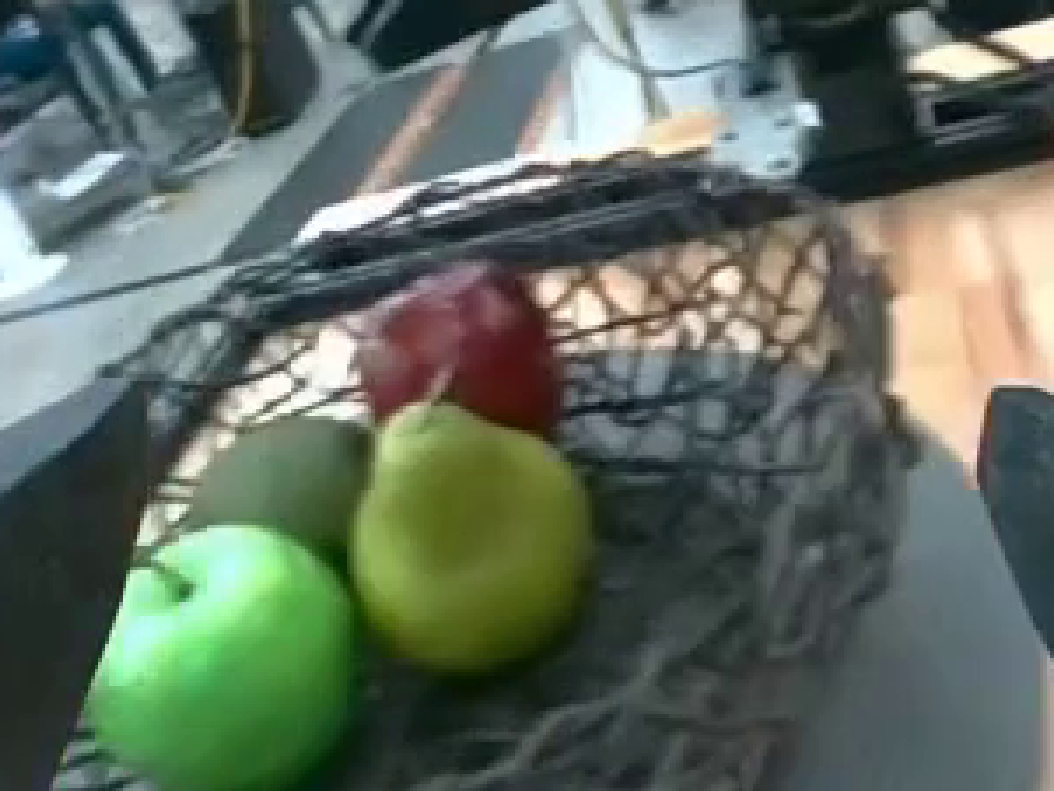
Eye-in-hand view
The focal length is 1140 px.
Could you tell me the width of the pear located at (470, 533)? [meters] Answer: 0.073 meters.
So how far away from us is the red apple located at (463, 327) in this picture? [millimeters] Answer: 422 millimeters.
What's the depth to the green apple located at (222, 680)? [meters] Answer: 0.321 meters.
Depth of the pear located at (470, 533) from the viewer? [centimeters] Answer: 34.0 centimeters.
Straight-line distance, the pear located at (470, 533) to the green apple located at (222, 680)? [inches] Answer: 3.2 inches.
